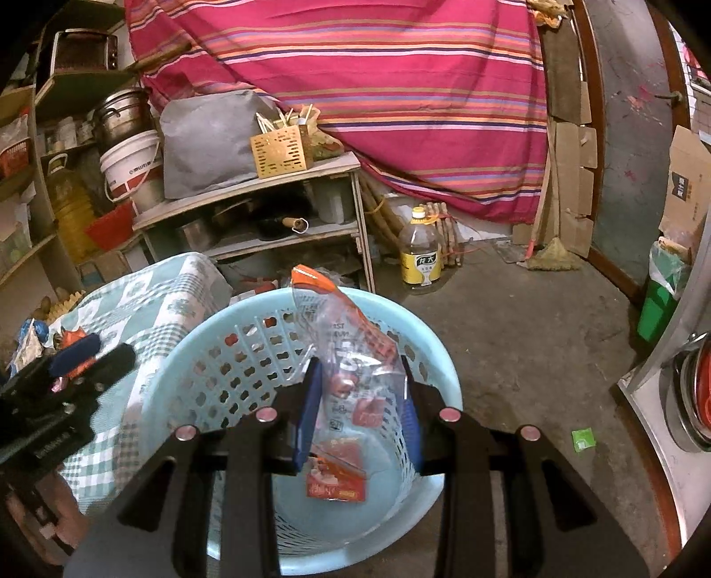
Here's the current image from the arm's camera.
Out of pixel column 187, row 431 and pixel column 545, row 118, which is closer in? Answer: Pixel column 187, row 431
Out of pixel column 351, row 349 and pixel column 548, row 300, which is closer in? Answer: Pixel column 351, row 349
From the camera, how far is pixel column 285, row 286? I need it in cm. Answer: 95.4cm
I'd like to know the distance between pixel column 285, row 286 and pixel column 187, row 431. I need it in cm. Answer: 91.7cm
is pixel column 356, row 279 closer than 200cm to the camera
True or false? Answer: True
